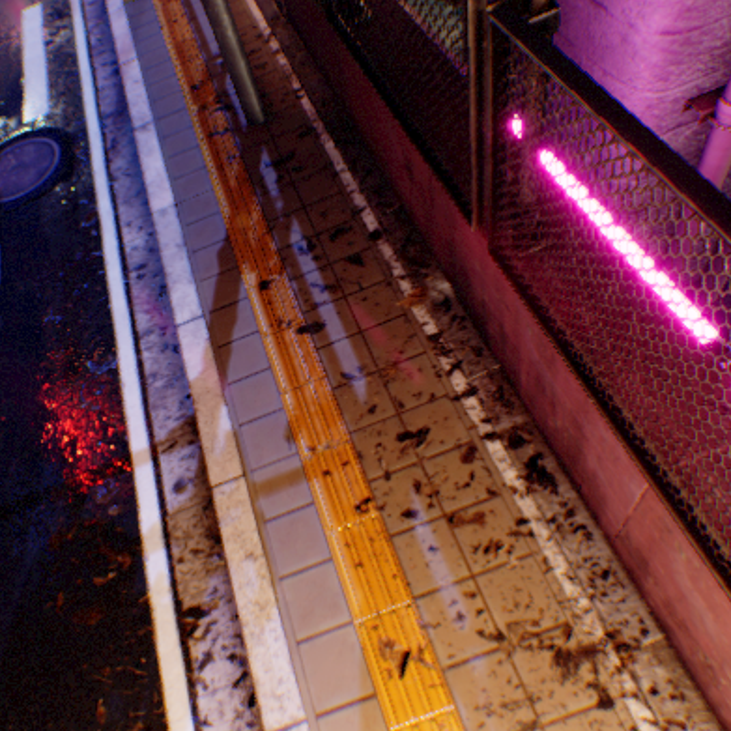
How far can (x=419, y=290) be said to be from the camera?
14.0 feet

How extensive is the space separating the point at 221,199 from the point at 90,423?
86.9 inches

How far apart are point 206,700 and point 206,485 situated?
1.25 metres

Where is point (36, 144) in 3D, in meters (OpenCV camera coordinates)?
(-3.84, -2.57, 6.48)

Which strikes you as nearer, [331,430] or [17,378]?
[331,430]

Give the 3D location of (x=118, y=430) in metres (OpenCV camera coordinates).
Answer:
(-1.86, 0.49, 4.31)

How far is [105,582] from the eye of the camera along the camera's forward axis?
374 cm

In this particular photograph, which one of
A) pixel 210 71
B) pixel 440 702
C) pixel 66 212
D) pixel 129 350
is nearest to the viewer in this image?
pixel 440 702

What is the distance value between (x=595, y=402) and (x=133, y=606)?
9.68 feet

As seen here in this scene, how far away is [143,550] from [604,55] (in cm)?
468

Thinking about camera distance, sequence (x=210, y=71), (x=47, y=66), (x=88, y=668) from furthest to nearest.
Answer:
(x=47, y=66), (x=210, y=71), (x=88, y=668)

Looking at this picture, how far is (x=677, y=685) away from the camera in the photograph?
290cm

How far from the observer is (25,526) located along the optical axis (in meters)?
4.03

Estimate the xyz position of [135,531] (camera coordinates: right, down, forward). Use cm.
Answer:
(-155, 111, 389)

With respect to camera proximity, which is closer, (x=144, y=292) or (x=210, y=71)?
(x=144, y=292)

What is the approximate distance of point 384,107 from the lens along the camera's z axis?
13.0 feet

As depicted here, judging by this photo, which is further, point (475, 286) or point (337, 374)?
point (337, 374)

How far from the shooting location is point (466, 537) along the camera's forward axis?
3.38 meters

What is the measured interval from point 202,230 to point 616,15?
338 cm

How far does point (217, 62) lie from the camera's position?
6282mm

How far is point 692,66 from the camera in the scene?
4190mm

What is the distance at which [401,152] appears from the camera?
4.02 meters

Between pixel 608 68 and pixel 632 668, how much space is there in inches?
151
